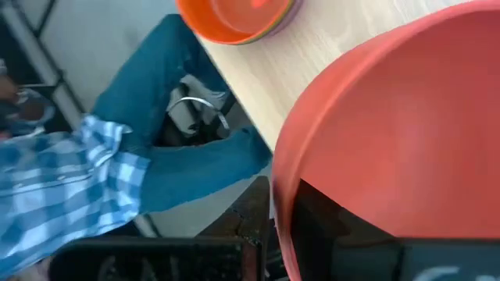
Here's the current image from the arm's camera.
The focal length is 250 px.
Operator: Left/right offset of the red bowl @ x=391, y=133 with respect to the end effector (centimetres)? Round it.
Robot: I'd say 7 cm right.
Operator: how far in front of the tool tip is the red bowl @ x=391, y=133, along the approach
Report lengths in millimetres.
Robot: 40 mm in the pointing direction.
